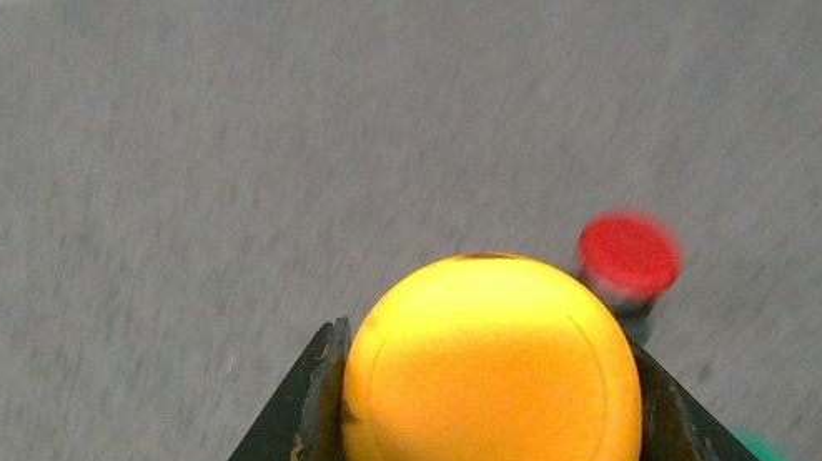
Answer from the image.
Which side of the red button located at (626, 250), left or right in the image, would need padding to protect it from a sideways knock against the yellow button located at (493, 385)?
left
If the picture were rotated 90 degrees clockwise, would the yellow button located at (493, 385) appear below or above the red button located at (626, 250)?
above
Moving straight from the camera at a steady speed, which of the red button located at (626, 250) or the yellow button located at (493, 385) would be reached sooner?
the yellow button
